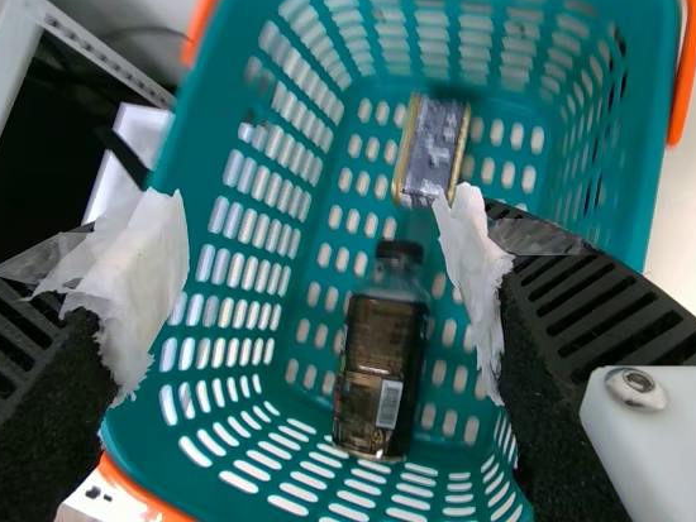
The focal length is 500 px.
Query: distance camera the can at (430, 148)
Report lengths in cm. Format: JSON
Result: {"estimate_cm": 41.8}
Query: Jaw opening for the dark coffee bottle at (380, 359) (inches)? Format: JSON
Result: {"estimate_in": 2.3}
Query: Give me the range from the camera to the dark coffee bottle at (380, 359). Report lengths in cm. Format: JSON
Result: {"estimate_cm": 36.7}
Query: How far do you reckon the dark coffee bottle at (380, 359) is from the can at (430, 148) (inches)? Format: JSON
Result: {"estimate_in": 7.0}
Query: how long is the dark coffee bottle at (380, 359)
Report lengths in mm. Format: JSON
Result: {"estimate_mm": 165}
